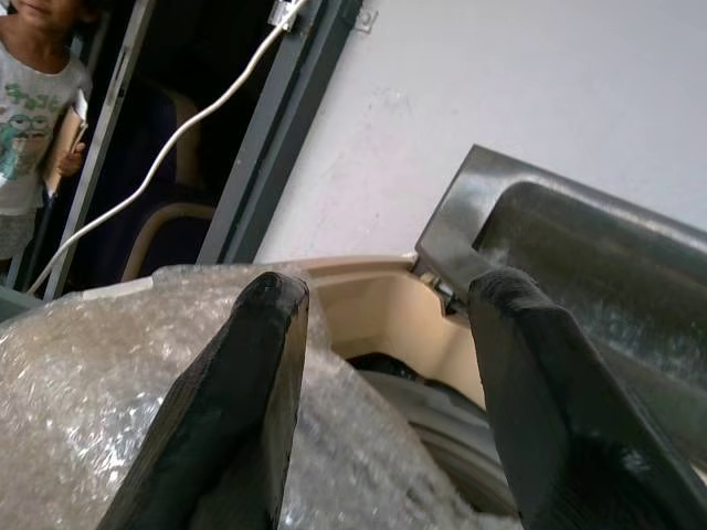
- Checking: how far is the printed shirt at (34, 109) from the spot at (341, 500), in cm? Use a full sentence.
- The spot at (341, 500) lies at a distance from the printed shirt at (34, 109) of about 125.3 centimetres.
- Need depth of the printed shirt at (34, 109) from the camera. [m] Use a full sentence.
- In this image, the depth of the printed shirt at (34, 109) is roughly 1.059 metres.
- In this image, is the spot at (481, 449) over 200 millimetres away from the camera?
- Yes.
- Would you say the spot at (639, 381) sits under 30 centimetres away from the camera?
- No.
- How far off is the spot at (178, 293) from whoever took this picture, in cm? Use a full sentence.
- The spot at (178, 293) appears at a camera distance of 25.0 centimetres.
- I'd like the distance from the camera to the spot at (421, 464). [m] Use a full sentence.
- Seen from the camera, the spot at (421, 464) lies at a depth of 0.177 metres.
